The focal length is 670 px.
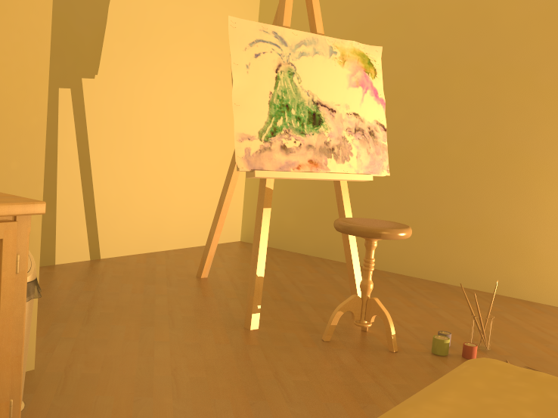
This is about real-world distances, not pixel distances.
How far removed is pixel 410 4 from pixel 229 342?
9.50 ft

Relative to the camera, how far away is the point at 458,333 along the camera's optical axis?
3.41 m

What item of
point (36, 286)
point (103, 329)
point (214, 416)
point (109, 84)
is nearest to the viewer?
point (36, 286)

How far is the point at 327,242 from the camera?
515cm

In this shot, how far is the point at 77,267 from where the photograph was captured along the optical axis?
406 centimetres

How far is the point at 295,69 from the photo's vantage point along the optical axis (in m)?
3.33

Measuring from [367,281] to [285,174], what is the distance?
627 millimetres

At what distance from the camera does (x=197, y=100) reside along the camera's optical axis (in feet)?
16.3

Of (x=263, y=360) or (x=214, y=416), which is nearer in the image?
(x=214, y=416)

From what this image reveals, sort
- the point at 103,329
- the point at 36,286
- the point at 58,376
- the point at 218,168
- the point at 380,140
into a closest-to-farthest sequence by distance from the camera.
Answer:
1. the point at 36,286
2. the point at 58,376
3. the point at 103,329
4. the point at 380,140
5. the point at 218,168

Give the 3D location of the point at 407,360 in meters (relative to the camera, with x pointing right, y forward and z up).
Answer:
(0.55, 2.91, -0.65)

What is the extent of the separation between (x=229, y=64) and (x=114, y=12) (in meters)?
1.20

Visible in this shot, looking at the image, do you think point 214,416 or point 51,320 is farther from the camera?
point 51,320

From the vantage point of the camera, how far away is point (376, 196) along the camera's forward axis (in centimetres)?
490

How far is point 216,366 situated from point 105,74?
2345mm

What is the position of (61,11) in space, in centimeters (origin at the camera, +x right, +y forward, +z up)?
(-129, 388, 117)

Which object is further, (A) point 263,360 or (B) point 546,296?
(B) point 546,296

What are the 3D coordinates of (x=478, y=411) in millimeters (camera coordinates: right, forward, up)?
(375, 1296, -382)

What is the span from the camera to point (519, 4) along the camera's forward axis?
429cm

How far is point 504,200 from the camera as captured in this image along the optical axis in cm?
439

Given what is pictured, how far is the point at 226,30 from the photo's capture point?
512cm

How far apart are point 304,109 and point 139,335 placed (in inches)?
53.3

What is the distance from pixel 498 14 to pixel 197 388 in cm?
322
